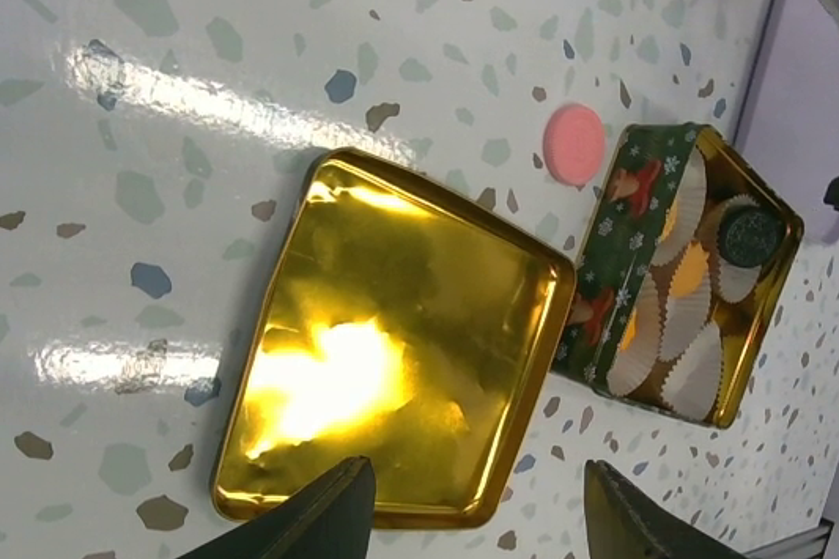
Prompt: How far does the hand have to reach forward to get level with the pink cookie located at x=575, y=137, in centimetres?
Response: 25.3 centimetres

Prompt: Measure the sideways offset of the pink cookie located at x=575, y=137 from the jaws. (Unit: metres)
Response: Right: 0.047 metres

